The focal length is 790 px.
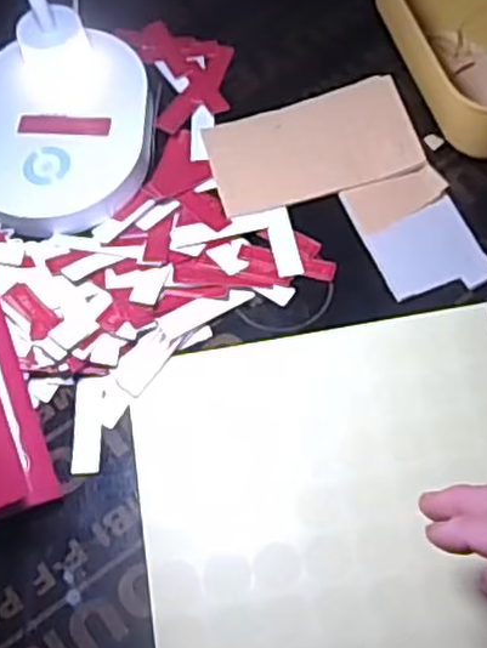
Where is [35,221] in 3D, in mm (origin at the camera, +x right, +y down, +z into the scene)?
(-129, -63, 505)

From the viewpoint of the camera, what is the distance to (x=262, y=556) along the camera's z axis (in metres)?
0.404

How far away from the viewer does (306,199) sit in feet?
1.670

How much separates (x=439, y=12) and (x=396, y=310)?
0.237 metres

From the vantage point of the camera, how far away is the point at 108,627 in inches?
15.51

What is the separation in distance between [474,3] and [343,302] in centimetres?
24.9

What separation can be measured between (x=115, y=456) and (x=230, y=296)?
0.380 ft

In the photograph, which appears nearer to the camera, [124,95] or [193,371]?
[193,371]

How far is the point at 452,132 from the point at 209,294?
0.611 ft

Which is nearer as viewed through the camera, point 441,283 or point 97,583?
point 97,583

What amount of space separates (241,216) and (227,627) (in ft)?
0.811

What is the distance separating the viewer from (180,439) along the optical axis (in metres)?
0.441

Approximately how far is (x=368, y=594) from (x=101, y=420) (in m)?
0.175

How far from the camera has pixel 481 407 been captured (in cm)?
43.5

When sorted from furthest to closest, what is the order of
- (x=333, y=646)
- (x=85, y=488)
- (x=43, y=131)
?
(x=43, y=131) → (x=85, y=488) → (x=333, y=646)

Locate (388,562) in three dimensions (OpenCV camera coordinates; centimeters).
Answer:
(7.5, 12.4, 40.0)

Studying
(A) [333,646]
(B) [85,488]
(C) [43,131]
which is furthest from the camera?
(C) [43,131]

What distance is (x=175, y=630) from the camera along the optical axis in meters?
0.390

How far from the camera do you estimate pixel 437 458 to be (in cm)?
42.6

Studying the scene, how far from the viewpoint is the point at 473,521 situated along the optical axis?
313mm

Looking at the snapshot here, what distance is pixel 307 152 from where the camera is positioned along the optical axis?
1.717 feet

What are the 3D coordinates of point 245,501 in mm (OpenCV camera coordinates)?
(1, 96, 419)

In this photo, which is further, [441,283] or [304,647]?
[441,283]
